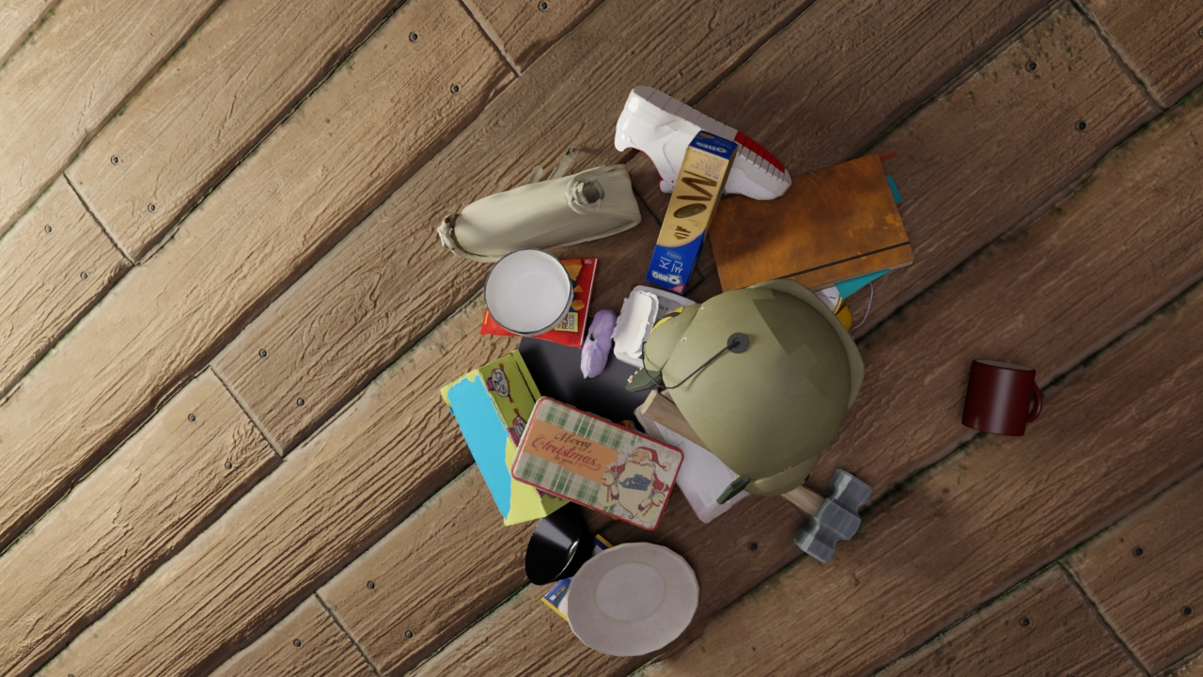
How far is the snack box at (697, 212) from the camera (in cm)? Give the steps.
Edge pixels: (716, 135), (662, 288)
True size ≈ 20.7 cm
Apparent size = √((716 - 662)² + (288 - 135)²) = 162 px
Focal length ≈ 860 px
Distance from the camera = focal length × true size / apparent size = 860 × 20.7 / 162 = 109.9 cm
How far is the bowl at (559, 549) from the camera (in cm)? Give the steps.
Edge pixels: (559, 508), (559, 581)
True size ≈ 10.2 cm
Apparent size = 581 - 508 = 73 px
Distance from the camera = focal length × true size / apparent size = 860 × 10.2 / 73 = 120.2 cm
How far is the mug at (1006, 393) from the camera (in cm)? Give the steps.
Edge pixels: (964, 397), (1042, 397)
True size ≈ 9.7 cm
Apparent size = 1042 - 964 = 78 px
Distance from the camera = focal length × true size / apparent size = 860 × 9.7 / 78 = 106.9 cm
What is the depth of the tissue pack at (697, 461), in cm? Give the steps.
Edge pixels: (641, 405), (713, 520)
True size ≈ 18.5 cm
Apparent size = √((713 - 641)² + (520 - 405)²) = 136 px
Distance from the camera = focal length × true size / apparent size = 860 × 18.5 / 136 = 117.0 cm
